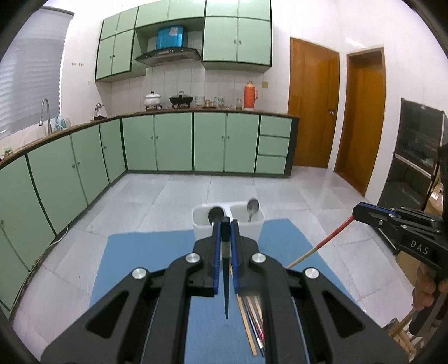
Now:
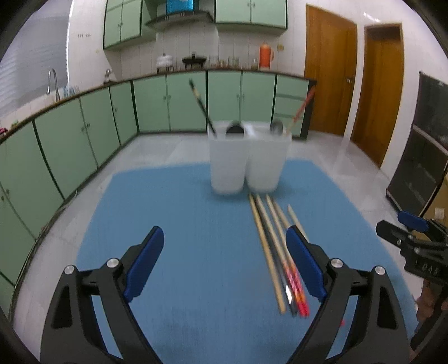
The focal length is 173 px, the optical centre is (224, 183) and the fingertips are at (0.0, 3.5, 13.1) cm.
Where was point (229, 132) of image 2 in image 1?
[211, 212]
